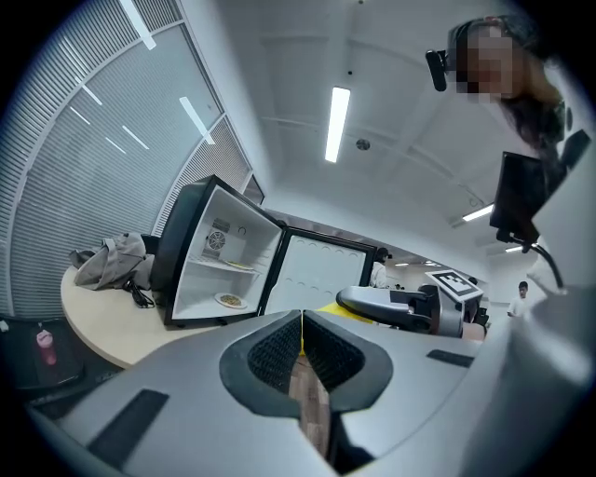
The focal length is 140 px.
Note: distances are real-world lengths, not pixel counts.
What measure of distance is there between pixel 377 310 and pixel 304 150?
11.336 feet

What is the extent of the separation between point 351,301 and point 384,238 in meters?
3.323

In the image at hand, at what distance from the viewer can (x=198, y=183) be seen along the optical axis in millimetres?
393

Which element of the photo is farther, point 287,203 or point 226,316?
point 287,203

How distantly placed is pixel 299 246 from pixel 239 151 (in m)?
1.947

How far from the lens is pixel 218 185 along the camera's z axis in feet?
1.217

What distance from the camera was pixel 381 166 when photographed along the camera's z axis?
263.4 centimetres

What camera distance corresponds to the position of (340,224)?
3038mm

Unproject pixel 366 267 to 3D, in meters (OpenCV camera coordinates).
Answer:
(0.266, 0.113, 0.520)

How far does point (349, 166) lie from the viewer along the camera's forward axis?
293.7cm

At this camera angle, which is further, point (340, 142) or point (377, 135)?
point (377, 135)

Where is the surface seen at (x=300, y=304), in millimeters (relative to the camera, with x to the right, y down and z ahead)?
(5, 272, 558)

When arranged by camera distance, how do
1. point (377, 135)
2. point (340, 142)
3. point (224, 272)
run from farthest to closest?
1. point (377, 135)
2. point (340, 142)
3. point (224, 272)

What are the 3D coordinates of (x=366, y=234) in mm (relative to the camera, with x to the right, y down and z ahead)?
(1494, -115, 2946)

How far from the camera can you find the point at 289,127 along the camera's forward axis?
2.397 meters

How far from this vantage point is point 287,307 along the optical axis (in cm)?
56.6

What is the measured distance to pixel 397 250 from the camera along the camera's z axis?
9.807 feet

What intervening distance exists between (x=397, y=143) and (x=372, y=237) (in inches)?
78.99

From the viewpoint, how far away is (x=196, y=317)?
35.2 cm

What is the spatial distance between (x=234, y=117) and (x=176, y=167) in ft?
3.327

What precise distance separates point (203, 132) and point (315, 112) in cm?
195.5

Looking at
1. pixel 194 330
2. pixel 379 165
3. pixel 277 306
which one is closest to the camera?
pixel 194 330

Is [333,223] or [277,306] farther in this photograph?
[333,223]
